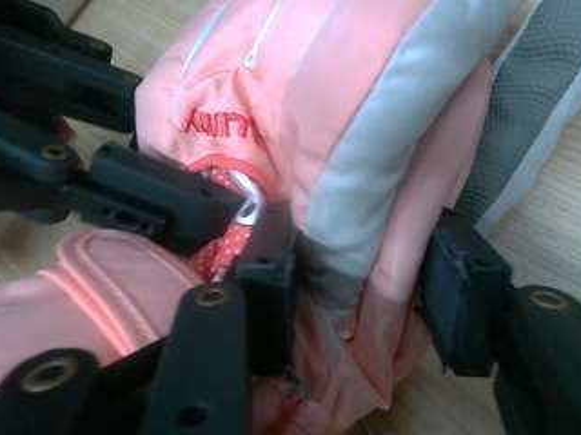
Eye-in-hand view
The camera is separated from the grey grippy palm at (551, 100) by 104 millimeters.
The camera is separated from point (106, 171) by 88 millimeters.
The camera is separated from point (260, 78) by 91 millimeters.
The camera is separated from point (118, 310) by 76 millimeters.
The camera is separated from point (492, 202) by 105 millimeters.
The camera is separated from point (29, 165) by 87 millimeters.
